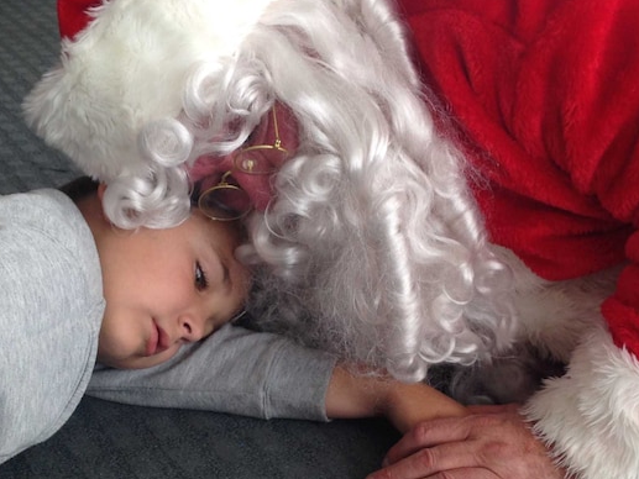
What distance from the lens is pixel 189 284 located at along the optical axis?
0.89 m

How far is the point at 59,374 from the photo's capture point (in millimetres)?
834

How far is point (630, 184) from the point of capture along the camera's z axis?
801 mm

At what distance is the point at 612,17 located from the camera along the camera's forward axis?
799 millimetres

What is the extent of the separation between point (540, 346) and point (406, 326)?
0.17 meters

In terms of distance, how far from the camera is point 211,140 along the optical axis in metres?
0.85

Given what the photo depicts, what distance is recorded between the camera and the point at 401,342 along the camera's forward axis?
2.88ft

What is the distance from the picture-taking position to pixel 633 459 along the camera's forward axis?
0.80 metres

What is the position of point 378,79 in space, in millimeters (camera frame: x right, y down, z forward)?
(49, -132, 861)

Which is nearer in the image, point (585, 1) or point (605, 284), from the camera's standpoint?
point (585, 1)

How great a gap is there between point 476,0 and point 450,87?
72 millimetres

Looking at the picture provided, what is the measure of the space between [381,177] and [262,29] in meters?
0.16

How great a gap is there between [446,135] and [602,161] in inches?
5.2

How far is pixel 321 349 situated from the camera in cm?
97

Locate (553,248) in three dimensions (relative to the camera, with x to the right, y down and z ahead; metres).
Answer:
(0.20, 0.01, 0.92)

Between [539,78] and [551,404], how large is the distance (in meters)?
0.26

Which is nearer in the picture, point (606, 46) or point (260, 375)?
point (606, 46)

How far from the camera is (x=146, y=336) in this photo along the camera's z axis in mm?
885

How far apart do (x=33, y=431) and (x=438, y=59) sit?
0.45 metres

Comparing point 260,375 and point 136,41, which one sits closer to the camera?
point 136,41

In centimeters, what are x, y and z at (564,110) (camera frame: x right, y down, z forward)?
(19, -10, 80)
